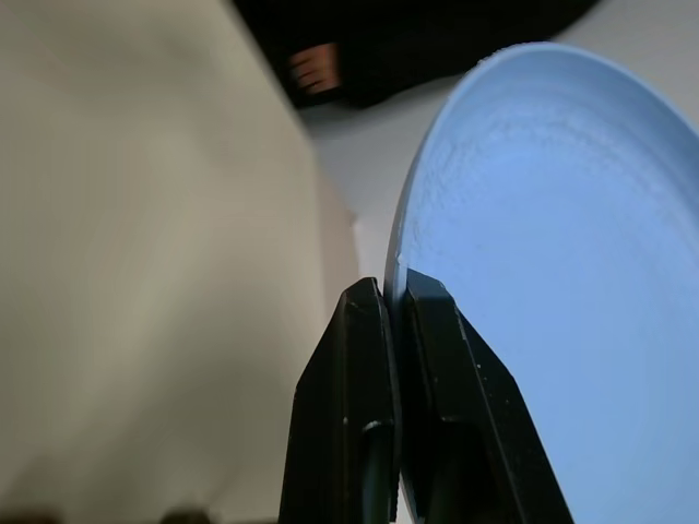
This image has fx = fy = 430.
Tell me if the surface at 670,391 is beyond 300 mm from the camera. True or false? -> false
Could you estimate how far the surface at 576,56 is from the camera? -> roughly 143 mm
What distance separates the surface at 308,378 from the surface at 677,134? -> roughly 189 mm
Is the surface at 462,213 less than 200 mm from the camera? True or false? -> true
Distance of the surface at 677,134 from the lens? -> roughly 173 mm
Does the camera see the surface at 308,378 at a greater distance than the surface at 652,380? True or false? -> false
